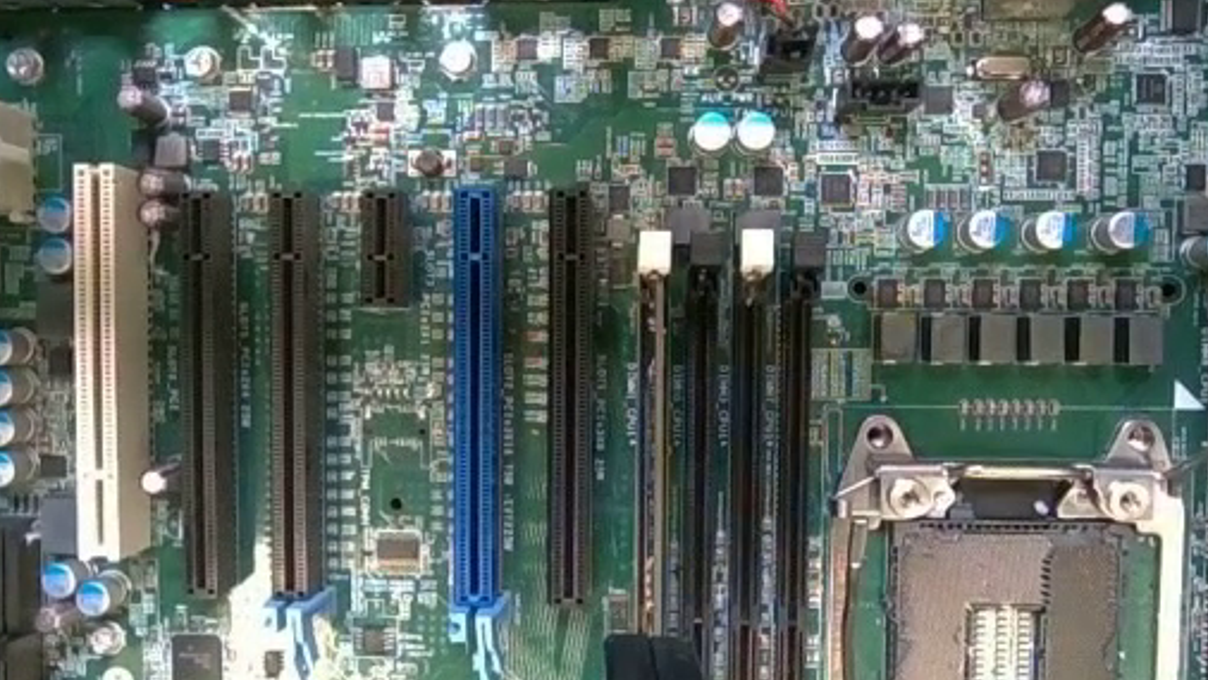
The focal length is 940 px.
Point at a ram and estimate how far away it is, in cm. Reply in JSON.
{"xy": [650, 437], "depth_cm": 20.8}
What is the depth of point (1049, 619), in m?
0.204
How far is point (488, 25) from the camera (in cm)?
20.8
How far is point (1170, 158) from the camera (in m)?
0.200
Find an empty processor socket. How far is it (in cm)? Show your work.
Location: (1001, 640)
Edges: (891, 646), (1118, 651)
Span in the image = sqrt((1118 - 891)^2 + (651 - 646)^2) = 227 px
Physical span ≈ 4.9 cm
Depth = focal length * physical span / span in the image = 940 * 4.9 / 227 = 20.3 cm
